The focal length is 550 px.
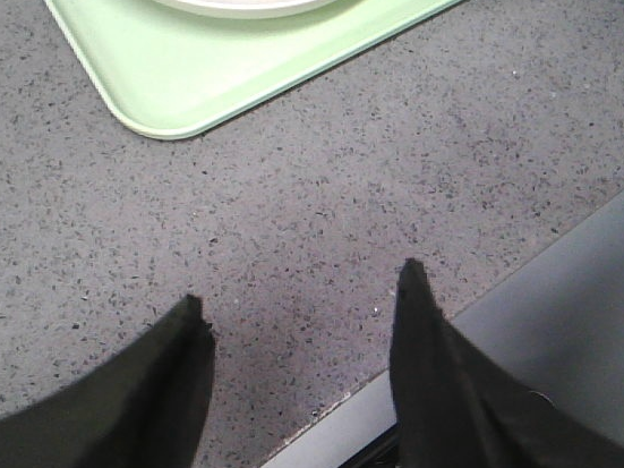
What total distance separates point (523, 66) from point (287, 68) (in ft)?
0.47

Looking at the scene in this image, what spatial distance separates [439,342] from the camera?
0.10m

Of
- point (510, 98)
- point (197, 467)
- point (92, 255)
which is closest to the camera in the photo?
point (197, 467)

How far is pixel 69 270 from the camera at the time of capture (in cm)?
26.8

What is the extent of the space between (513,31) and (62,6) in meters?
0.27

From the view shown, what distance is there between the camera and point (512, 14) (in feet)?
1.12

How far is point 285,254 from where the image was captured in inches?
10.98

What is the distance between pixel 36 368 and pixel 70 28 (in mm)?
178

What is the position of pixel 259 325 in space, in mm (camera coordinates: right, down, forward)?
(-25, 44, 266)

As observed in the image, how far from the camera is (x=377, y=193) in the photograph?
294 mm

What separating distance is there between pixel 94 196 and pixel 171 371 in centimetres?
20.9

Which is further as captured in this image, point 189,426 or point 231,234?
point 231,234

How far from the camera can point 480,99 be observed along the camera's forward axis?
1.048 feet

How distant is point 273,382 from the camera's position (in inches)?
10.15

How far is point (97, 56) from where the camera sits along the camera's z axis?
30.4 centimetres

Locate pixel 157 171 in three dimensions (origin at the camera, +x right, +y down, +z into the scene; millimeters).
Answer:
(-80, -32, 288)

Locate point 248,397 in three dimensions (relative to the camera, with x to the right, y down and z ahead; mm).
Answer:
(-29, 74, 255)

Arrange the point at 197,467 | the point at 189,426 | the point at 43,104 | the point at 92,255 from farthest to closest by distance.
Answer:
the point at 43,104 → the point at 92,255 → the point at 197,467 → the point at 189,426

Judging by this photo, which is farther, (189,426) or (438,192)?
(438,192)

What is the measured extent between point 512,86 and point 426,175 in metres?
0.08

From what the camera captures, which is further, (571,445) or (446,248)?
(446,248)

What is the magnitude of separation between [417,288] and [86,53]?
0.26 meters

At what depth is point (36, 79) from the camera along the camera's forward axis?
0.30 metres
